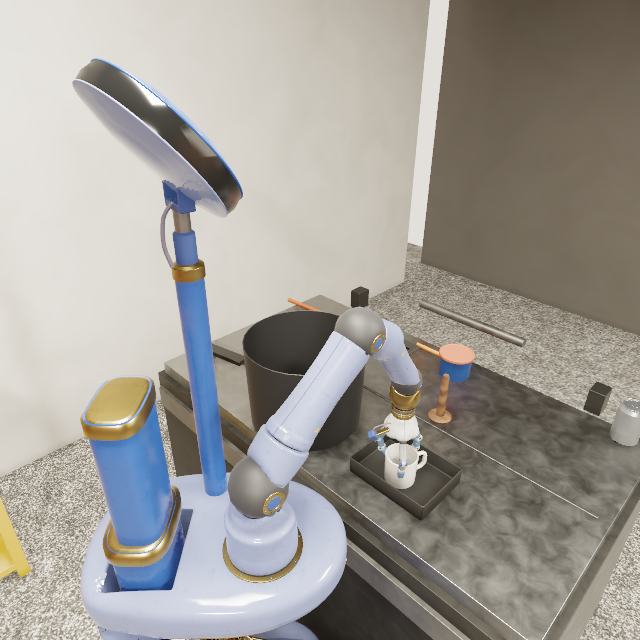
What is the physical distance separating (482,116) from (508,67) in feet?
1.179

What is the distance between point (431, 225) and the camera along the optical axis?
4.425m

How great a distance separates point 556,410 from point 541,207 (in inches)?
97.93

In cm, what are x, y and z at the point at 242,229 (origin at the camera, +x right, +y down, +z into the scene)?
(-43.4, -50.7, 286.3)

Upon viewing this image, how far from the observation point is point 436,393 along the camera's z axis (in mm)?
1713

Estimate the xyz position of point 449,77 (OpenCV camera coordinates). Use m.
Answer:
(0.978, -1.832, 3.859)

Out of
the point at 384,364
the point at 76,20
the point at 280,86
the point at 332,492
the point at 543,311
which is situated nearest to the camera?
the point at 384,364

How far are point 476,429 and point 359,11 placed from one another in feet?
8.234

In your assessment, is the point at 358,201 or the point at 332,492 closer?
the point at 332,492

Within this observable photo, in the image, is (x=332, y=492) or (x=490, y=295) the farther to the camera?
(x=490, y=295)

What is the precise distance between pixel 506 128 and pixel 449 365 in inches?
103.76

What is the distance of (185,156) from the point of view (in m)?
0.672

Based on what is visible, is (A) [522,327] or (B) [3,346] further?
(A) [522,327]

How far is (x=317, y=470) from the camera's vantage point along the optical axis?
1406mm

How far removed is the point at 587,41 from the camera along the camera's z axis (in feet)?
10.349

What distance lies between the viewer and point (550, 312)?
3.817 meters

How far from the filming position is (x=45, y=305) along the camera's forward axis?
223.3 cm

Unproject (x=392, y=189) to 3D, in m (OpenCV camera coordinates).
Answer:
(0.528, -0.950, 3.719)

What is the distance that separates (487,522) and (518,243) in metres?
3.080

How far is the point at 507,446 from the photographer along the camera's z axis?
1.493 meters

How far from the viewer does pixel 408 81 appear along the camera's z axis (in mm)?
3430

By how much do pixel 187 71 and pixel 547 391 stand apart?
2.545 metres

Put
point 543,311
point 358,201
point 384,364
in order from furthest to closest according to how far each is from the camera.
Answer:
1. point 543,311
2. point 358,201
3. point 384,364
